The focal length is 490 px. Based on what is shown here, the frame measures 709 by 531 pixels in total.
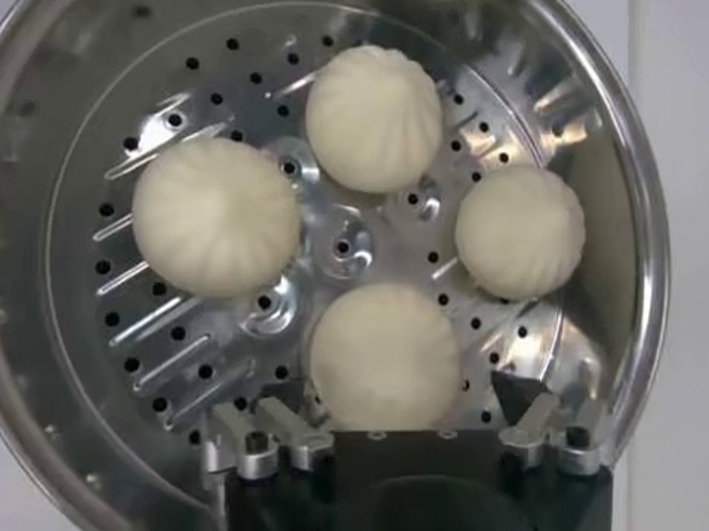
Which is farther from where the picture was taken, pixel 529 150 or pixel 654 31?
pixel 654 31

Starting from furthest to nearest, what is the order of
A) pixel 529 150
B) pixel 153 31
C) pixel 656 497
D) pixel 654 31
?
pixel 654 31
pixel 656 497
pixel 529 150
pixel 153 31

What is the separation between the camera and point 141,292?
0.787 feet

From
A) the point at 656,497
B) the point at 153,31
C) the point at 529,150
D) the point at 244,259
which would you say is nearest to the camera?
the point at 244,259

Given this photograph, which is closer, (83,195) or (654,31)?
(83,195)

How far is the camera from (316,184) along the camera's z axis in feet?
0.890

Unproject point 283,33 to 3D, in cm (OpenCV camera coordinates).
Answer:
(-4.0, -13.2, 28.1)

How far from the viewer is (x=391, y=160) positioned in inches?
9.69

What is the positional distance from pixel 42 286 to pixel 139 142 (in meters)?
0.084

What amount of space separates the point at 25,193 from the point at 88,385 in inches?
3.38

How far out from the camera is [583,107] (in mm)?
264

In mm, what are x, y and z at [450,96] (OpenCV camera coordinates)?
(59, -103, 296)

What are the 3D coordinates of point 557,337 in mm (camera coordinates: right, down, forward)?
(118, 42, 277)

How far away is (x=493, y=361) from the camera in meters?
0.277

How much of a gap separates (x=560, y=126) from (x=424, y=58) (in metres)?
0.090

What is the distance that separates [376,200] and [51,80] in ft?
0.524

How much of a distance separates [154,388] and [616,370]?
0.223 m

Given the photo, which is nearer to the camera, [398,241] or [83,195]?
[83,195]

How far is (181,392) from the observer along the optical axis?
0.236m

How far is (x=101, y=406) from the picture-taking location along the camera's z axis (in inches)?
8.66

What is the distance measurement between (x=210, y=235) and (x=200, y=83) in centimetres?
10.3

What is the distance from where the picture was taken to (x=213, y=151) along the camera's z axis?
8.67 inches

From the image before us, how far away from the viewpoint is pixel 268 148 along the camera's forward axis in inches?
10.54
